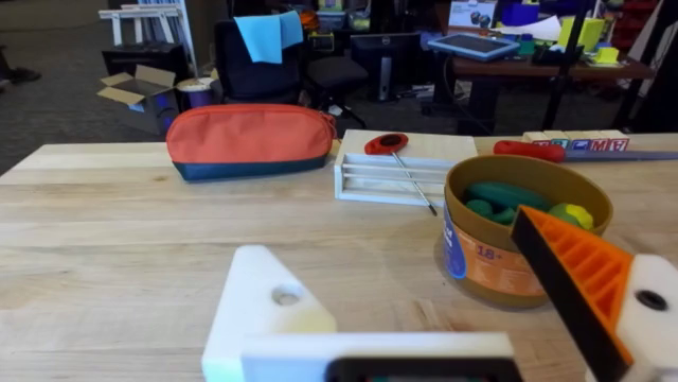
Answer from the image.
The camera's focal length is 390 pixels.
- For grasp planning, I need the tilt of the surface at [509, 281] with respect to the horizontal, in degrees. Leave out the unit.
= 85
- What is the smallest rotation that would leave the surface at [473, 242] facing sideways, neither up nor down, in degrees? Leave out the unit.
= 2
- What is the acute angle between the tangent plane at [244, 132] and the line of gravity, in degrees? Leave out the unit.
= 26
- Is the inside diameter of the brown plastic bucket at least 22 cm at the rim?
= no
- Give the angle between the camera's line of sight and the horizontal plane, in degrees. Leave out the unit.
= 33
